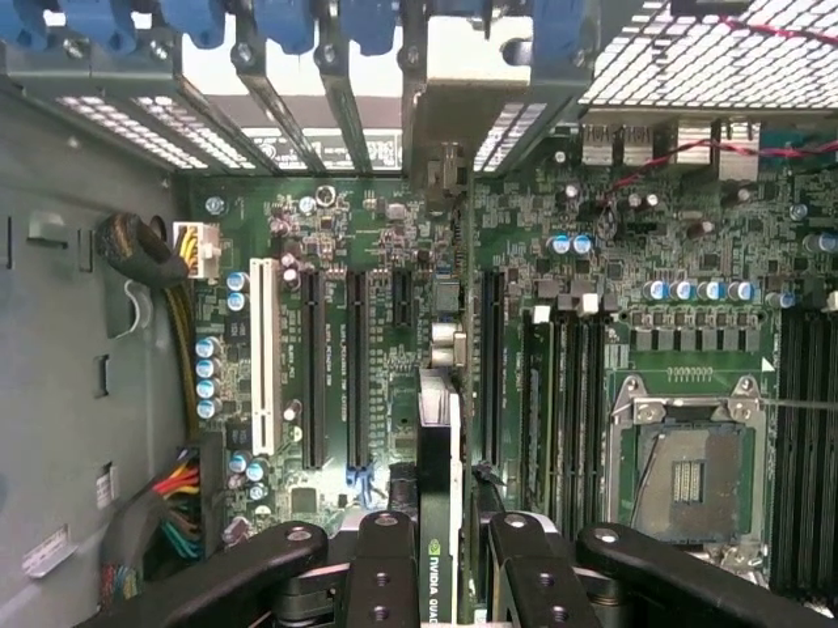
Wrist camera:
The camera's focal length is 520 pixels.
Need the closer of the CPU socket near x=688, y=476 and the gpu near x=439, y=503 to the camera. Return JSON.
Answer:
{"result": "gpu"}
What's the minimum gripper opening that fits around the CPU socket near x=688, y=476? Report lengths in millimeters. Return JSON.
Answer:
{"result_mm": 77}
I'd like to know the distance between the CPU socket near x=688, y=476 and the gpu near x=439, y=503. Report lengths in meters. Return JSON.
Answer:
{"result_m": 0.17}
